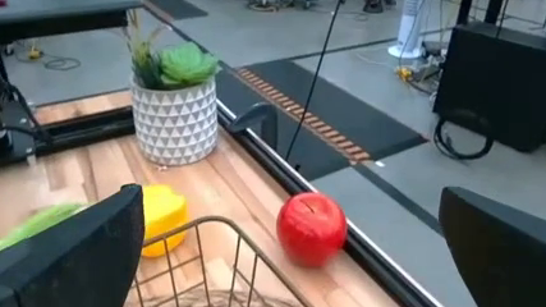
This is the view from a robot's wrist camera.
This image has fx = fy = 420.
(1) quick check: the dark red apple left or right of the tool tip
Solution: Right
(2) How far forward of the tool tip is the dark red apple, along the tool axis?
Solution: 290 mm
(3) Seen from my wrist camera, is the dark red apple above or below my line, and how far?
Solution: Down: 199 mm
